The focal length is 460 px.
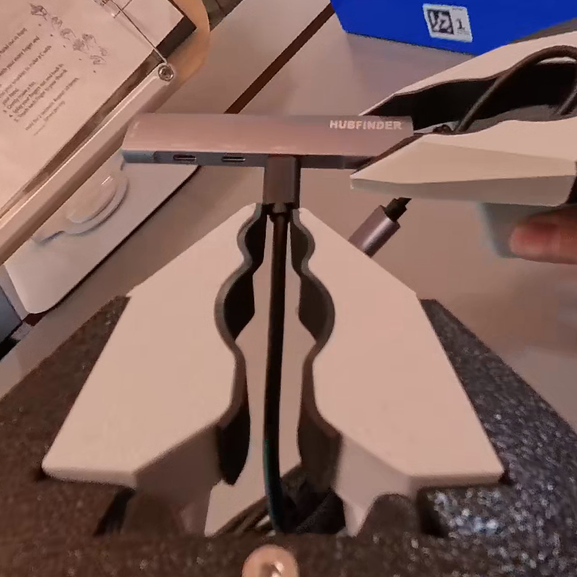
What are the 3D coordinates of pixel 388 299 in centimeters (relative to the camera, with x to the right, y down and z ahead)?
(2.0, 0.2, 9.7)

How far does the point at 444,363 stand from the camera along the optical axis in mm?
84

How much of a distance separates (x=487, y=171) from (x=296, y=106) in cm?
32.7

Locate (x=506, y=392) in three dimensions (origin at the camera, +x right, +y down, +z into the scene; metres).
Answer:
(0.035, 0.017, 0.079)

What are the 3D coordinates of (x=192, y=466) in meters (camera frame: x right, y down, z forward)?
(-0.014, 0.026, 0.069)

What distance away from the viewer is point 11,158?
0.310 m

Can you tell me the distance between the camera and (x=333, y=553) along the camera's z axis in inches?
2.14

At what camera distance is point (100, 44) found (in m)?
0.328

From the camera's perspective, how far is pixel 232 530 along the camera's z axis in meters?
0.257

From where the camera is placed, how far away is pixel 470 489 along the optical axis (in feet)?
0.216

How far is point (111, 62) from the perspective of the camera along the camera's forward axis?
33.1cm

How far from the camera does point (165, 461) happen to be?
67mm

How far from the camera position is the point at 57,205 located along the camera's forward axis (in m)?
0.331

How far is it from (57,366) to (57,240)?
439mm
